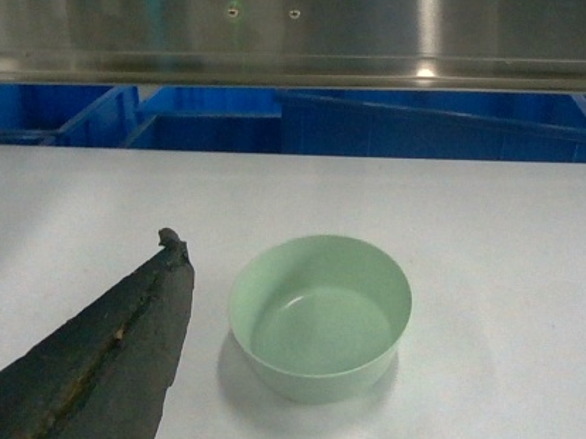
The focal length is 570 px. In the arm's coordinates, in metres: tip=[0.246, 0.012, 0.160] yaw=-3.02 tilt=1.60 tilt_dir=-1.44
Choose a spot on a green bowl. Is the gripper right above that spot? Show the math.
Green bowl: pixel (322, 312)
Where the gripper would land: below the picture
Offset right in the picture ≈ -0.049 m
Offset up in the picture ≈ 0.222 m
Picture right, in the arm's axes = (cos(yaw), sin(yaw)) = (cos(-3.02), sin(-3.02)) = (-0.993, -0.121)
Picture up, in the arm's axes = (-sin(yaw), cos(yaw)) = (0.121, -0.993)
Move = offset right · picture right + offset up · picture up = -0.049 · (-0.993, -0.121) + 0.222 · (0.121, -0.993) = (0.076, -0.215) m
Goal = tip + move = (0.246, 0.012) + (0.076, -0.215) = (0.322, -0.203) m
Length of the move = √(0.076² + (-0.215)²) = 0.228 m
Lined up (within 0.02 m)? 0.228 ≥ 0.02, so no
